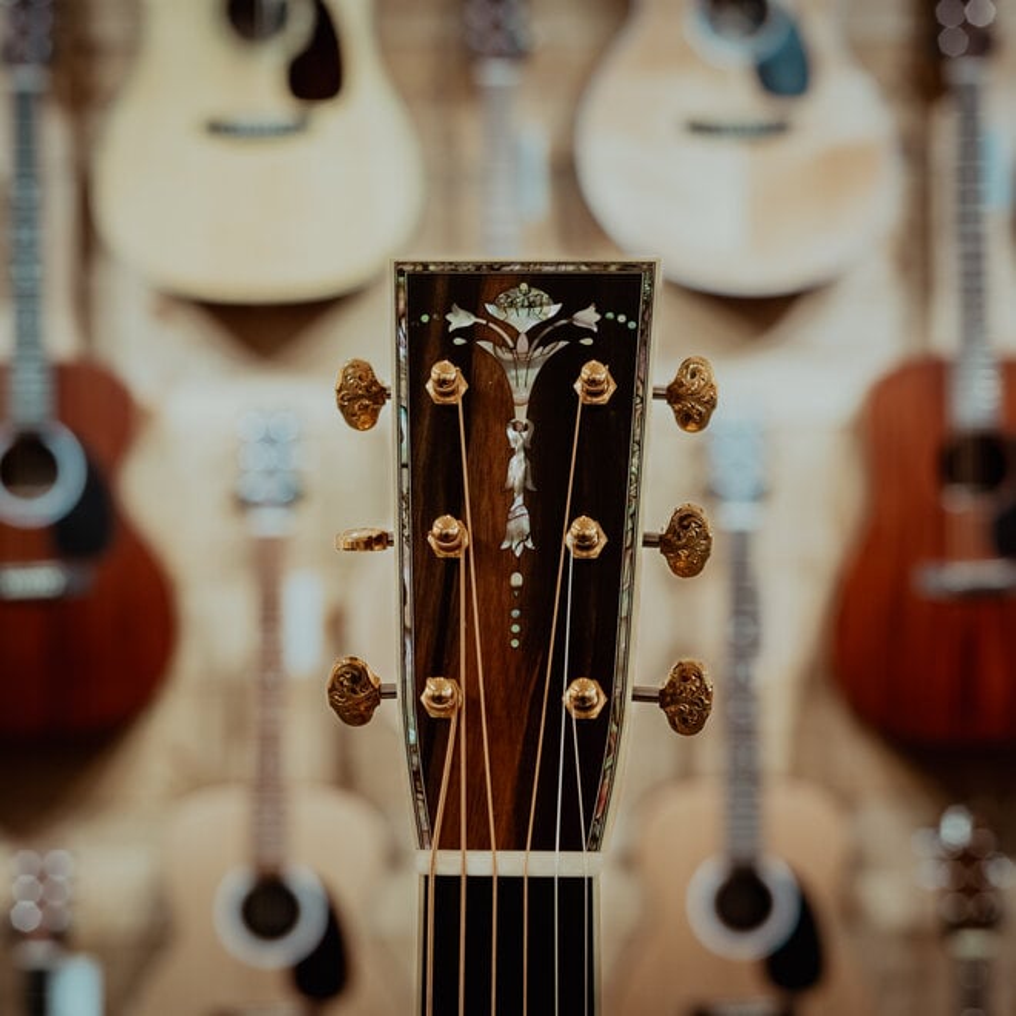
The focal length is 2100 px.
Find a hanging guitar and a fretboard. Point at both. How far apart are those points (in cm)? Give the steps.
Hanging guitar: at (270, 833), depth ≈ 262.3 cm
Fretboard: at (970, 260), depth ≈ 262.2 cm
Gap in the image plane ≈ 112.8 cm
Depth gap = 262.3 - 262.2 = 0.1 cm
Total distance = √(gap in the image plane² + depth gap²) = √(112.8² + 0.1²) = 112.8 cm
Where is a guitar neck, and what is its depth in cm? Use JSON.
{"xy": [26, 257], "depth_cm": 259.3}
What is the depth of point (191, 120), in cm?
261.6
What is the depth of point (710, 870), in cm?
263.9
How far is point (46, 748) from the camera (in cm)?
271.8
